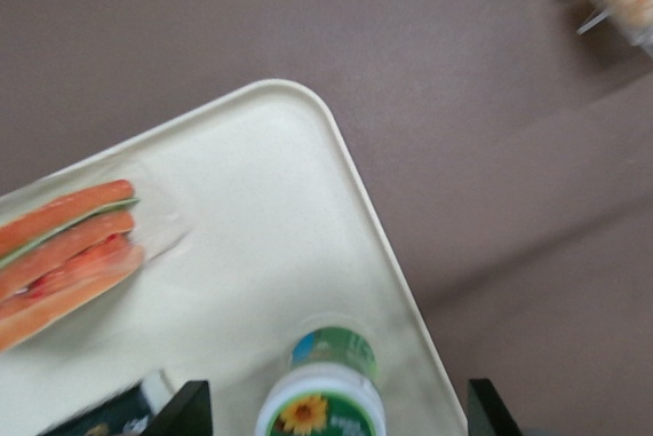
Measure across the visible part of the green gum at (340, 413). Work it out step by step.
Actual size ~ 5.0 cm
Edge pixels: (260, 413), (384, 413)
Size in the image = 384 - 260 = 124 px
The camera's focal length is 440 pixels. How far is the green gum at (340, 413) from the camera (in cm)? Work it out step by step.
Distance = focal length * actual size / size in the image = 440 * 5.0 / 124 = 17.7 cm
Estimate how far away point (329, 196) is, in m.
0.25
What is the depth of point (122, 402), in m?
0.23
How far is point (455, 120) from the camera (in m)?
0.25
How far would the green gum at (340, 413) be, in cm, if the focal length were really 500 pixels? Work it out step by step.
Distance = focal length * actual size / size in the image = 500 * 5.0 / 124 = 20.2 cm
